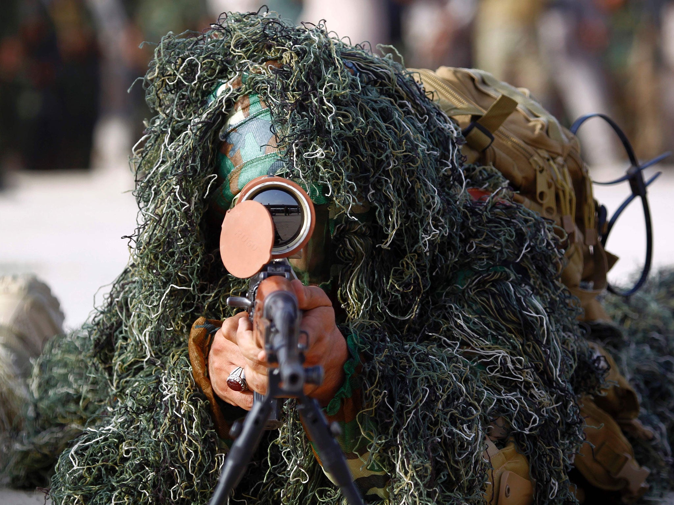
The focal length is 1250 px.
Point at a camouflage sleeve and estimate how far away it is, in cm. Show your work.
Location: (203, 376)
Edges: (196, 321), (228, 446)
Apparent size = sqrt((228 - 196)^2 + (446 - 321)^2) = 129 px
Actual size ≈ 10.5 cm
Depth = focal length * actual size / apparent size = 1250 * 10.5 / 129 = 101.7 cm
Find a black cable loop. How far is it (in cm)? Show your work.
Location: (635, 192)
Edges: (610, 118), (642, 285)
Apparent size = sqrt((642 - 610)^2 + (285 - 118)^2) = 170 px
Actual size ≈ 19.1 cm
Depth = focal length * actual size / apparent size = 1250 * 19.1 / 170 = 140.4 cm
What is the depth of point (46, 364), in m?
1.34
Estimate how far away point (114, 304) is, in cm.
114.1
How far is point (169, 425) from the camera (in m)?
1.01
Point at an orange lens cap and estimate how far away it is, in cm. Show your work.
Location: (246, 239)
Edges: (241, 278), (251, 200)
Apparent size = sqrt((251 - 241)^2 + (278 - 200)^2) = 79 px
Actual size ≈ 5.7 cm
Depth = focal length * actual size / apparent size = 1250 * 5.7 / 79 = 90.2 cm
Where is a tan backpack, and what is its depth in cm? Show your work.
Location: (529, 165)
Edges: (450, 66), (606, 319)
Apparent size = sqrt((606 - 450)^2 + (319 - 66)^2) = 297 px
Actual size ≈ 29.7 cm
Depth = focal length * actual size / apparent size = 1250 * 29.7 / 297 = 125.0 cm
